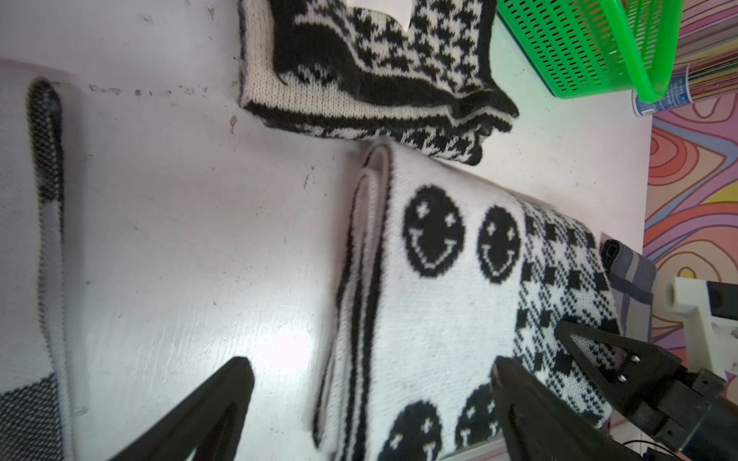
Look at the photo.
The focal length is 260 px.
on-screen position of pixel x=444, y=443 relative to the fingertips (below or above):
below
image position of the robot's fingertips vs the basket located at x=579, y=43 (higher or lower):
lower
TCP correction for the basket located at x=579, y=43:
222 mm right / 128 mm up
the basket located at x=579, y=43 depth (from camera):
272 mm
